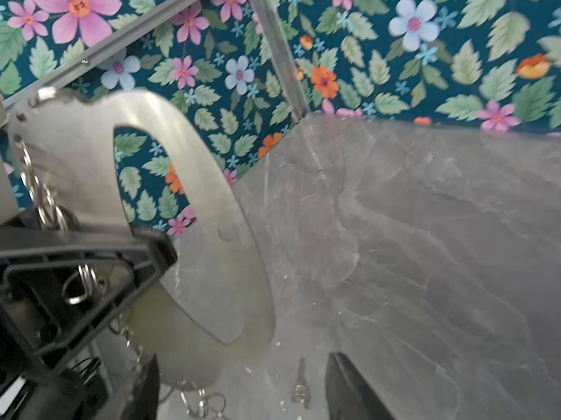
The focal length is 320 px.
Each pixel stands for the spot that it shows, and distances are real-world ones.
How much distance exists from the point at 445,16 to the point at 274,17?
399 mm

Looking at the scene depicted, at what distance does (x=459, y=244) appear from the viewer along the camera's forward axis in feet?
1.554

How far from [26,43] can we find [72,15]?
0.095 metres

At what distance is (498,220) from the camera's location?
0.480 metres

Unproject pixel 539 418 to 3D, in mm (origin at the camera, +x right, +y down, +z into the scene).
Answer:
(227, 174, 332)

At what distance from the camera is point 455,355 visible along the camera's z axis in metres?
0.388

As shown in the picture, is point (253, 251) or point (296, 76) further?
point (296, 76)

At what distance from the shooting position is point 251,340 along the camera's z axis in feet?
0.504

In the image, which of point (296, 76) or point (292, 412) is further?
point (296, 76)

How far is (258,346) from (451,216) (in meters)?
0.440

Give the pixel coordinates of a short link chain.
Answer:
[37, 192]

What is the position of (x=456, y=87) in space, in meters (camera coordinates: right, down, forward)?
(0.314, -0.210, 0.618)

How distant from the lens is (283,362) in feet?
1.463

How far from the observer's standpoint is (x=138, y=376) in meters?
0.083

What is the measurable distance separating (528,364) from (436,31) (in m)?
0.483

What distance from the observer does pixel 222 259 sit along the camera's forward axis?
134 millimetres

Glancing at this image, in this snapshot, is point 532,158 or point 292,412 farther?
point 532,158

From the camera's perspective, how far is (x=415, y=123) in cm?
69.7
